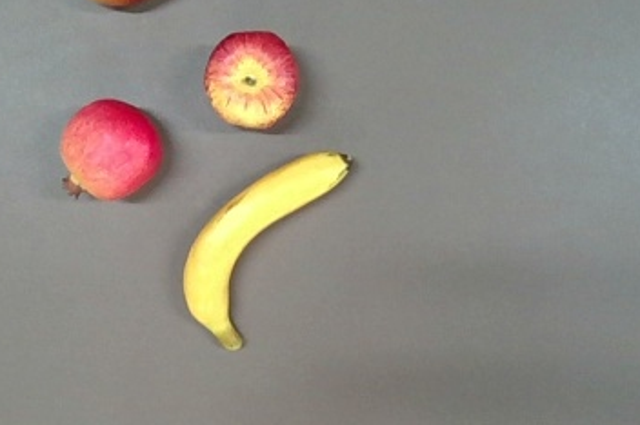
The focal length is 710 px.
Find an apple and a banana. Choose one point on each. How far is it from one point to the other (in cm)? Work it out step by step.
Apple: pixel (251, 68), depth ≈ 52.6 cm
Banana: pixel (308, 177), depth ≈ 56.9 cm
Offset in the image plane ≈ 8.6 cm
Depth offset = 56.9 − 52.6 = 4.3 cm
Straight-line distance = √(offset in the image plane² + depth offset²) = √(8.6² + 4.3²) = 9.6 cm
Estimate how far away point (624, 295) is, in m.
0.61
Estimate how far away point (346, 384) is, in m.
0.64
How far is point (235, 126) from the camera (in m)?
0.55
